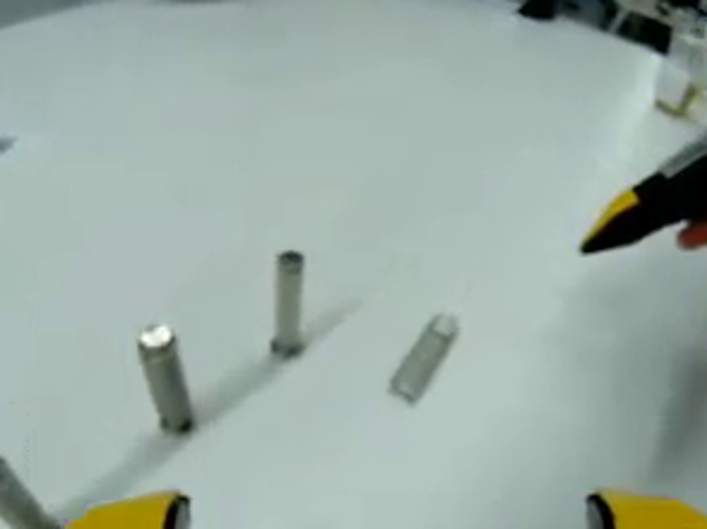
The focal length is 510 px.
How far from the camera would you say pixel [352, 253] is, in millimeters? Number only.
319
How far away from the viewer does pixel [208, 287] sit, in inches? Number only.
11.0
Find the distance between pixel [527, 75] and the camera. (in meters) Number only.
0.721
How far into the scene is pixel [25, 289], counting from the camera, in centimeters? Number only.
25.7
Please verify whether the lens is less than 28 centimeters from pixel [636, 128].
no
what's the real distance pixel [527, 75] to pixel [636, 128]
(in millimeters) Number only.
191
